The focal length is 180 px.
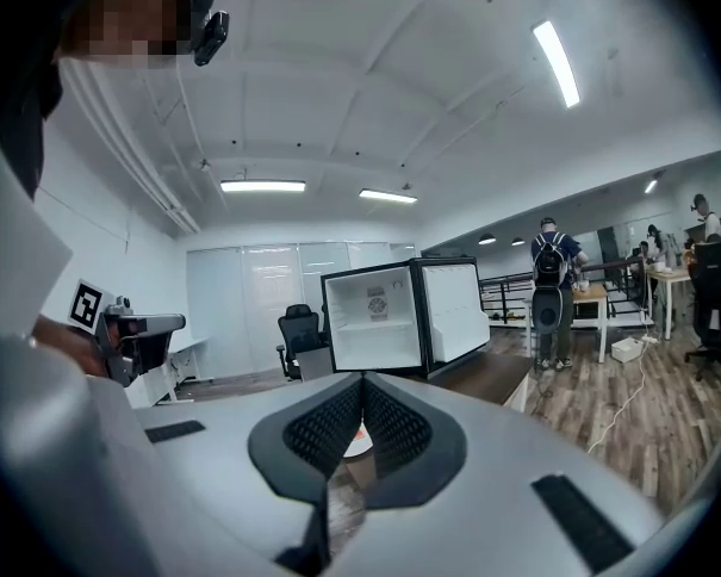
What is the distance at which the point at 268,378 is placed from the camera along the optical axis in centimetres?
268.6

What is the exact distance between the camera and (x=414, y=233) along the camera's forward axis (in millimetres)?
4795

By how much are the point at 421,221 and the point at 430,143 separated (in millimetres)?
2021

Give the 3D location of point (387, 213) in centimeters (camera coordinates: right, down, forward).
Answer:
(72.6, -199.6, 457.8)

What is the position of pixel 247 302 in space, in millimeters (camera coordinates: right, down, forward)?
(-2083, 253, 3023)

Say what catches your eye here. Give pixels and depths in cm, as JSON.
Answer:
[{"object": "fridge", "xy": [373, 317], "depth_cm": 96.2}]

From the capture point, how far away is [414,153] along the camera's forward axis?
9.643 ft

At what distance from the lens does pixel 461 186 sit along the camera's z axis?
316.4 cm

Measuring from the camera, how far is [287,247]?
3478mm

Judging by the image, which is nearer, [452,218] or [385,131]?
[385,131]

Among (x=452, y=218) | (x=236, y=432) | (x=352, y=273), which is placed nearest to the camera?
(x=236, y=432)

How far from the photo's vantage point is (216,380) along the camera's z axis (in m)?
2.565

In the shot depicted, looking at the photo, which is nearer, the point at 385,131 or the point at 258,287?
the point at 385,131

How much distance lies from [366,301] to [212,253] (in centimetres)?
352.2

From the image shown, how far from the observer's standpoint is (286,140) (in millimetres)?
2330

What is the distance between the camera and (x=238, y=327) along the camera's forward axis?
2905 millimetres

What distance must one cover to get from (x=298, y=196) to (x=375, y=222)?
6.449 feet

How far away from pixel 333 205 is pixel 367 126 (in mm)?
1972
